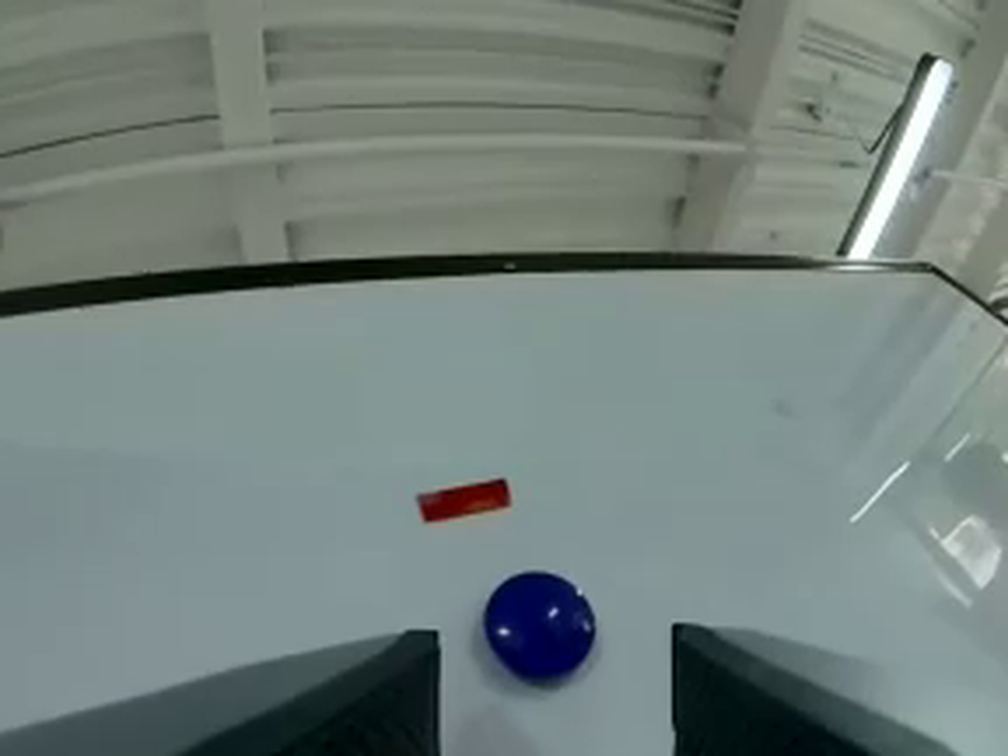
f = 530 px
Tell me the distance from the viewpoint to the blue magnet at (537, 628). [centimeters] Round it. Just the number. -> 12
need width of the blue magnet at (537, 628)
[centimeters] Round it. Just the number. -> 3
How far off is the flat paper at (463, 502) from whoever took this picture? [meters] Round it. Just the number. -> 0.15
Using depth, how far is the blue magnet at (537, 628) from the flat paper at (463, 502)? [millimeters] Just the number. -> 47
